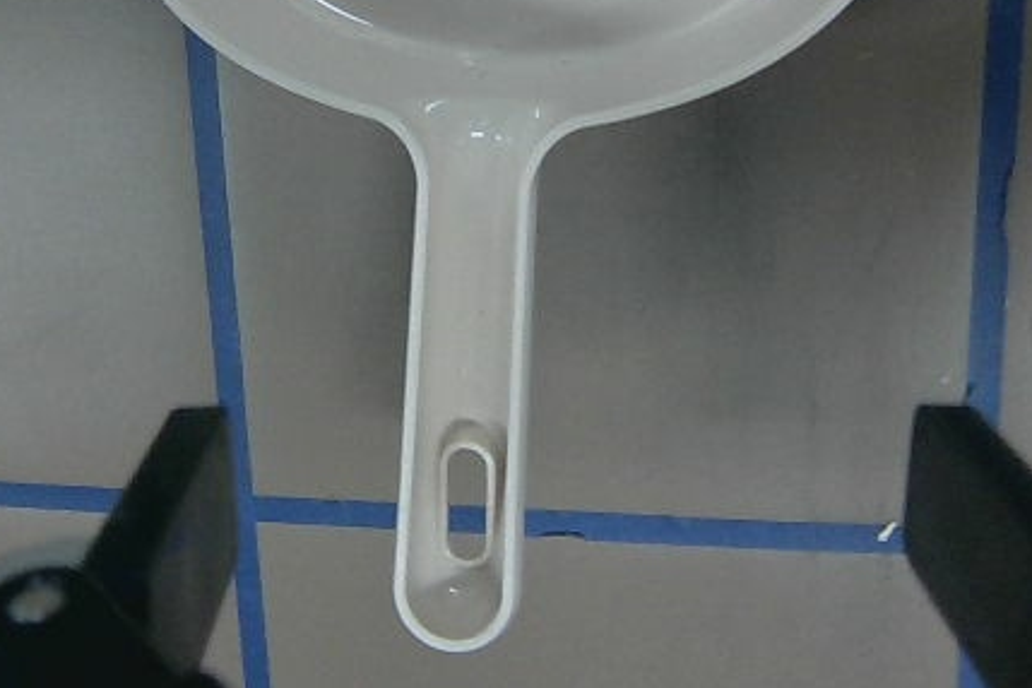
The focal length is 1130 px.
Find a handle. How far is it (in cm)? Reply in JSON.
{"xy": [477, 157], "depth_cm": 28.4}
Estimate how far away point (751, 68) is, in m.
0.283
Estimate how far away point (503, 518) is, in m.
0.278
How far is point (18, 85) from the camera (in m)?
0.361
